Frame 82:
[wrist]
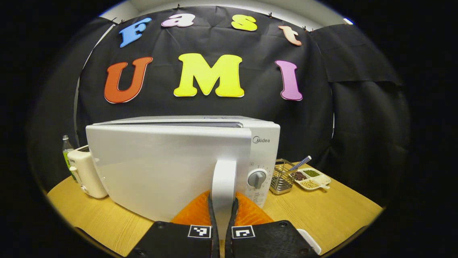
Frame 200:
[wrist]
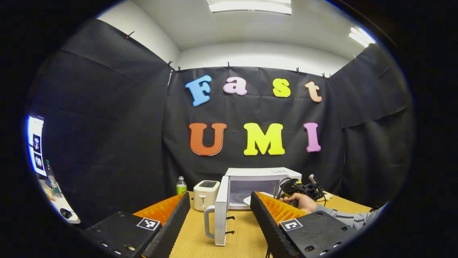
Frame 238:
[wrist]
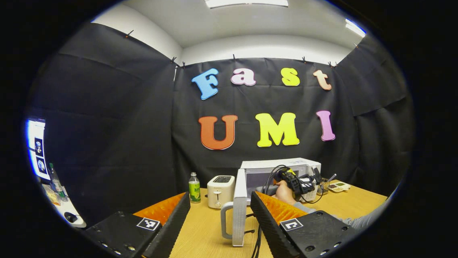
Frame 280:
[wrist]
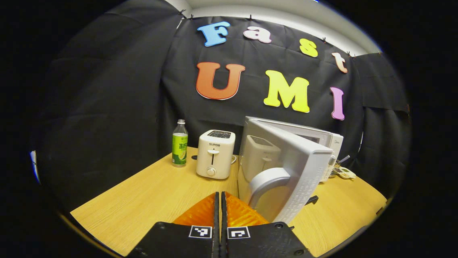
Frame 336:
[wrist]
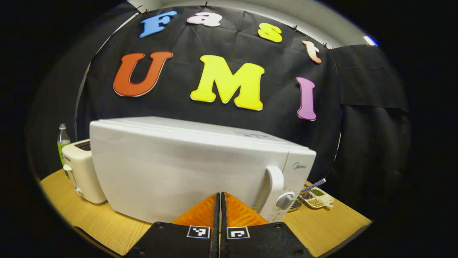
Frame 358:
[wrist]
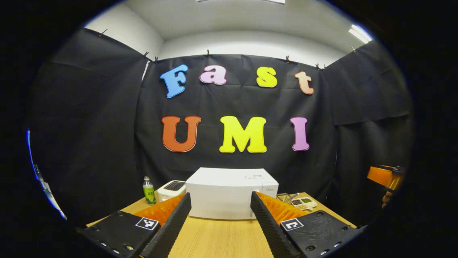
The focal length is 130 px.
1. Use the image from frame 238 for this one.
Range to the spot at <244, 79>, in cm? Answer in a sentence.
From the lens, the spot at <244, 79> is about 105.8 centimetres away.
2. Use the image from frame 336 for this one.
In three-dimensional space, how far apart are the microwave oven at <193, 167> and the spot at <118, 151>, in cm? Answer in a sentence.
The 3D distance between the microwave oven at <193, 167> and the spot at <118, 151> comes to 10.5 centimetres.
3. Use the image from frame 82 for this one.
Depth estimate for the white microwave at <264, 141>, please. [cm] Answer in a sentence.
The camera's distance to the white microwave at <264, 141> comes out to 20.9 centimetres.
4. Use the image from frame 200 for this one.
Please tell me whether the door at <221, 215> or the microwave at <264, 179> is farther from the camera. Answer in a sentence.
Between the door at <221, 215> and the microwave at <264, 179>, the one lying at greater depth is the microwave.
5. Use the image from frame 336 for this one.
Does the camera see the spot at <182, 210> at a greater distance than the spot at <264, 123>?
no
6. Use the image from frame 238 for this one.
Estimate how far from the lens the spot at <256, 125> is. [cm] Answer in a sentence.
Relative to the camera, the spot at <256, 125> sits at a depth of 94.5 centimetres.
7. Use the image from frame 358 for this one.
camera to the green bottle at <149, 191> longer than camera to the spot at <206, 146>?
no
